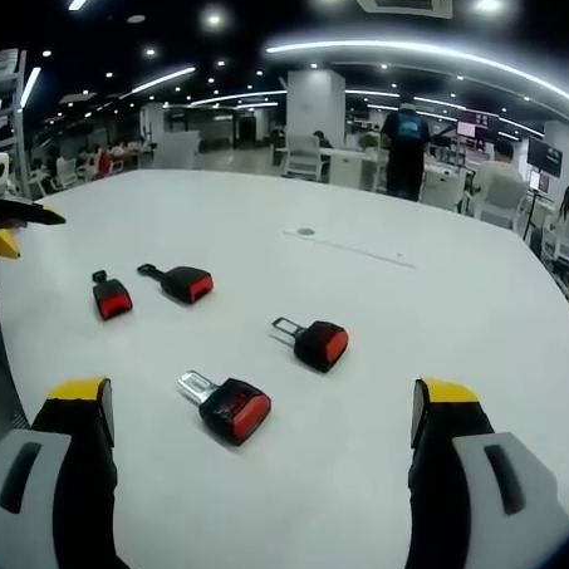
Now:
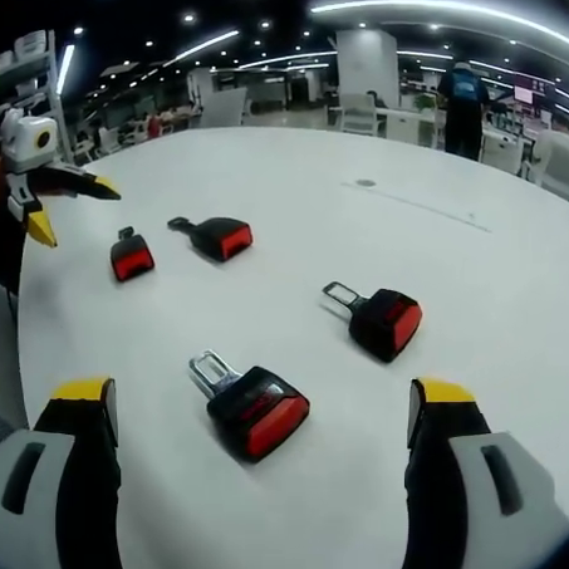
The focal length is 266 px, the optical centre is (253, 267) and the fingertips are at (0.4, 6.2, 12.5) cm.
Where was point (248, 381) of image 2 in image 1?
[225, 388]
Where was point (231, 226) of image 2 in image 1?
[196, 275]
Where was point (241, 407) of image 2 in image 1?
[224, 405]
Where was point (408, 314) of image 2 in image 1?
[337, 337]
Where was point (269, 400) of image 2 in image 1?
[244, 398]
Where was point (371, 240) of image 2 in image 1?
[309, 283]
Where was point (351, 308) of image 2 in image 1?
[294, 336]
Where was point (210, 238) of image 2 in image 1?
[179, 284]
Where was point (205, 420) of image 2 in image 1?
[195, 419]
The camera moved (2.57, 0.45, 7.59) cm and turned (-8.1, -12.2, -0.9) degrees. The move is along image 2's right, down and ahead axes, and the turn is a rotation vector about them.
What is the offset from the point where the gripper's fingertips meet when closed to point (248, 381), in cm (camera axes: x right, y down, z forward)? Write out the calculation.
Match in image 1: (225, 388)
Lens distortion: too large to triangulate
Estimated depth ~ 15.4 cm
Right of the camera ~ -0.3 cm
Down from the camera ~ 7.1 cm
From the fingertips = (right, down, depth) - fingertips = (-0.3, 7.1, 15.4) - (0.4, 6.2, 12.5) = (-0.7, 0.9, 2.9) cm
Between the fingers? no
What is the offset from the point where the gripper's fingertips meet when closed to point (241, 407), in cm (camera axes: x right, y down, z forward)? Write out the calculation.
Match in image 1: (224, 405)
Lens distortion: too large to triangulate
Estimated depth ~ 13.9 cm
Right of the camera ~ -0.7 cm
Down from the camera ~ 8.2 cm
From the fingertips = (right, down, depth) - fingertips = (-0.7, 8.2, 13.9) - (0.4, 6.2, 12.5) = (-1.1, 2.0, 1.4) cm
Between the fingers? no
